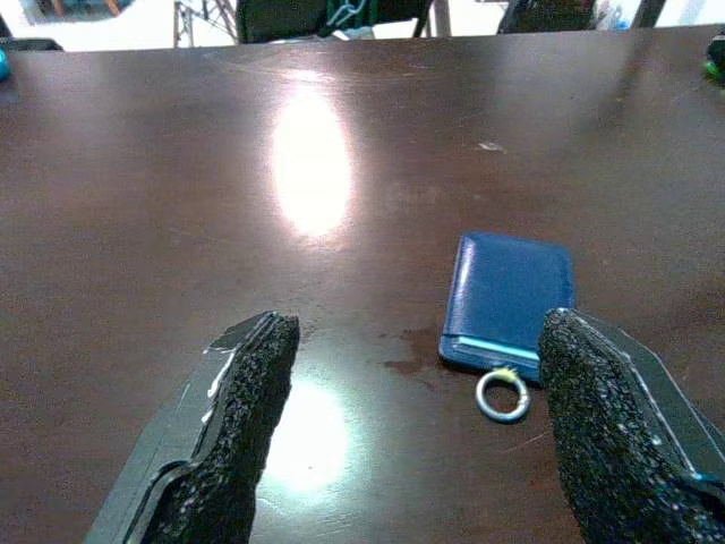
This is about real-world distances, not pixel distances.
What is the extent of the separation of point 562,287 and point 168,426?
23.0 cm

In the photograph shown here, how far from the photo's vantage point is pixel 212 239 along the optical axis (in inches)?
12.07

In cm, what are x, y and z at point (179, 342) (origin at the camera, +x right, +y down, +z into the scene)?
(-9.9, 3.8, 24.4)

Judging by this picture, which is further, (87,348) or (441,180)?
(441,180)

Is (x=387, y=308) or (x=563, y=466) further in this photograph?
(x=387, y=308)

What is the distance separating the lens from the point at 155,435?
6.9cm

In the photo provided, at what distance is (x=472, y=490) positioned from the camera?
186 millimetres

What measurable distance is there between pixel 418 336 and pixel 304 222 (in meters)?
0.122

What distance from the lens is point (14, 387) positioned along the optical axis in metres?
0.228

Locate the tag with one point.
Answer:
[509,298]

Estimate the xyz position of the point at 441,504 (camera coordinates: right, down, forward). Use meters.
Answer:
(0.030, 0.093, 0.183)

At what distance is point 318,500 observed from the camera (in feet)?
0.601

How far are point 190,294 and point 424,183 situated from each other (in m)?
0.188

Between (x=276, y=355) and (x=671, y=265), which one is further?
(x=671, y=265)

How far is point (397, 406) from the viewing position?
0.214 metres

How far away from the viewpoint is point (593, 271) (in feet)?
0.909

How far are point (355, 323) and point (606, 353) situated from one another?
17.5cm

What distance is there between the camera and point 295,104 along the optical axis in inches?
18.12
